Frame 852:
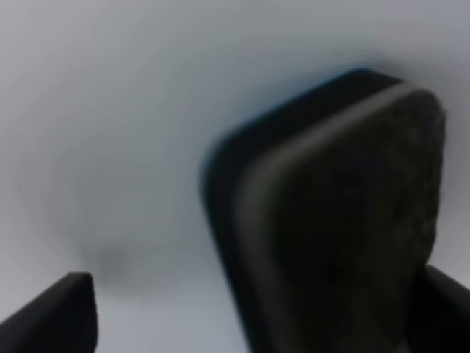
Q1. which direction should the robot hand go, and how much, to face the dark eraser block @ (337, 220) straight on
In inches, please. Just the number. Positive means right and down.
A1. [0.7, -1.2]

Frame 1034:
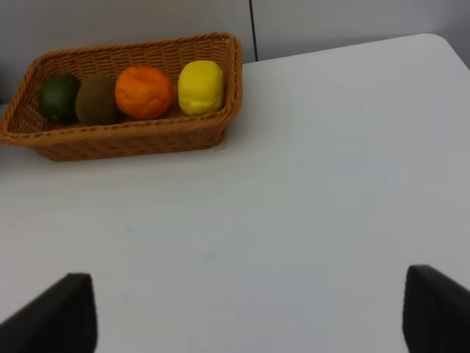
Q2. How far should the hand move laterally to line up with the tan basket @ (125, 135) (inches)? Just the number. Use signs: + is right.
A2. -4.9

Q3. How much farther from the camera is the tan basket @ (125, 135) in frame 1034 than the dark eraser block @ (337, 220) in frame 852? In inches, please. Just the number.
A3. 16.2

